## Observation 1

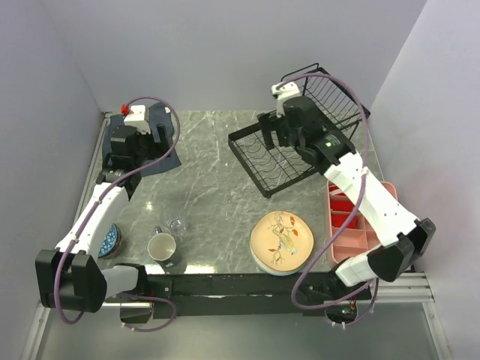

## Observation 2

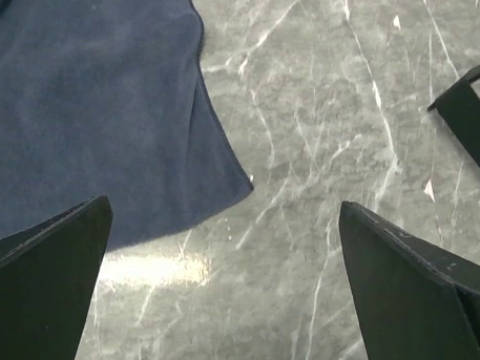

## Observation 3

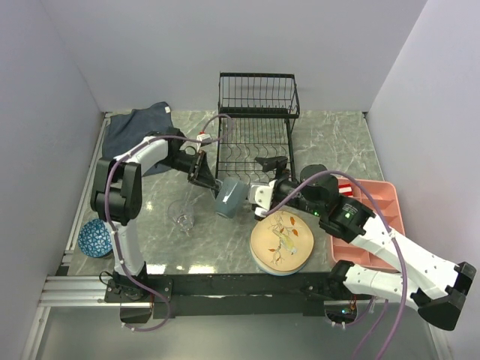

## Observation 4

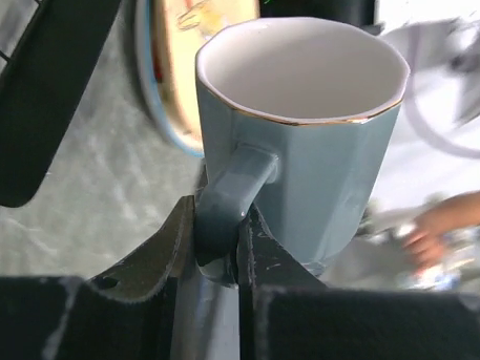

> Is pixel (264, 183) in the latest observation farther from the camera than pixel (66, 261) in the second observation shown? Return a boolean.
true
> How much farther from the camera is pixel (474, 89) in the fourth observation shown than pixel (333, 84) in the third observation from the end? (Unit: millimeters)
450
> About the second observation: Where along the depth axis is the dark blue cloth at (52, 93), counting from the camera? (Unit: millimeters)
379
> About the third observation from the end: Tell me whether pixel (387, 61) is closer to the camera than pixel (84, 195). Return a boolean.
false
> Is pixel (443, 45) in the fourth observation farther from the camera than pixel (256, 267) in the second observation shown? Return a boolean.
true
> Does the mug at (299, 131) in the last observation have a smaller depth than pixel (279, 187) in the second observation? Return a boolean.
true
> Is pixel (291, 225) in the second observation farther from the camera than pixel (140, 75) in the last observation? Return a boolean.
true
